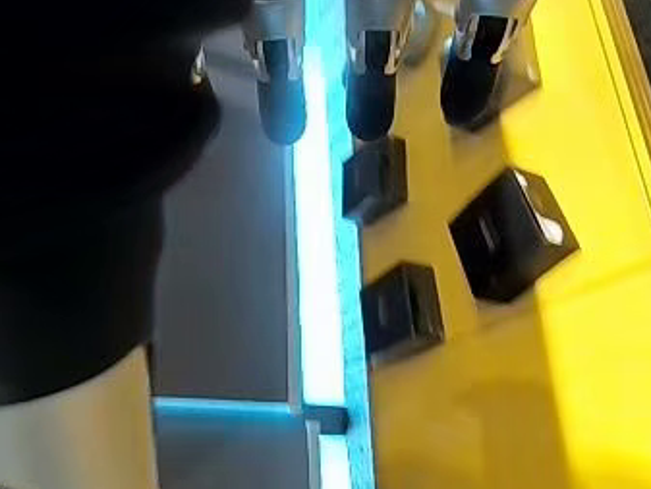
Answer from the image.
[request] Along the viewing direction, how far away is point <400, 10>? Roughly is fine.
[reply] About 14 cm from the camera.
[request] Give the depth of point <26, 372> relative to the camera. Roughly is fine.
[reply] Around 7 cm.
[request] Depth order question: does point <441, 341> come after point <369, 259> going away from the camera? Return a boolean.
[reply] false
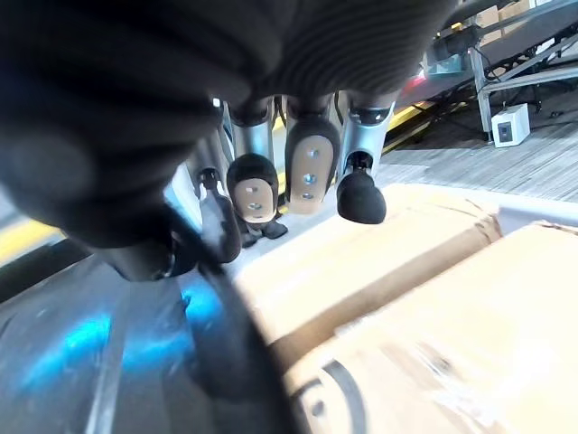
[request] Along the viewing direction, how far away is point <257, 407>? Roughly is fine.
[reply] About 16 cm from the camera.
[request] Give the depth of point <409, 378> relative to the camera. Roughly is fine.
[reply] Around 13 cm.
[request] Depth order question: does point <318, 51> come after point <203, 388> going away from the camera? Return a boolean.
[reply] false
